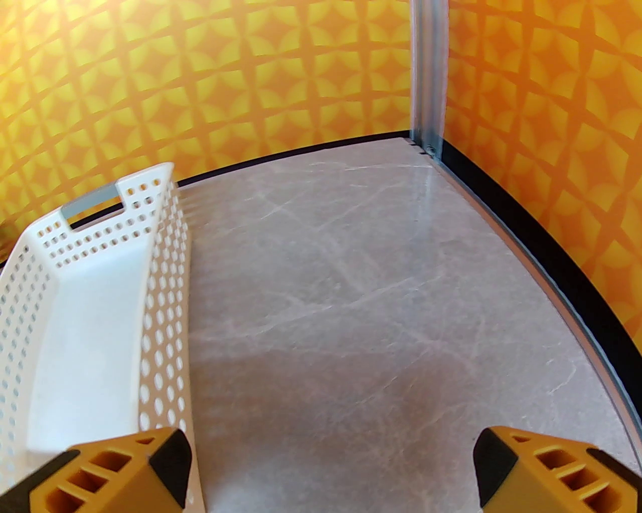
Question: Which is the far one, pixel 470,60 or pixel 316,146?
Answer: pixel 316,146

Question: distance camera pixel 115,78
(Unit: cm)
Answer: 29.6 centimeters

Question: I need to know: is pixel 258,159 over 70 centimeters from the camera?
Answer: no

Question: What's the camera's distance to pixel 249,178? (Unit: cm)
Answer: 38.6 centimeters

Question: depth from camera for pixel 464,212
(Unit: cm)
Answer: 31.0 centimeters

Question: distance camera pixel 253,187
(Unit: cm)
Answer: 37.1 centimeters

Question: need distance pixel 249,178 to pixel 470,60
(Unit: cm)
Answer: 31.5 centimeters

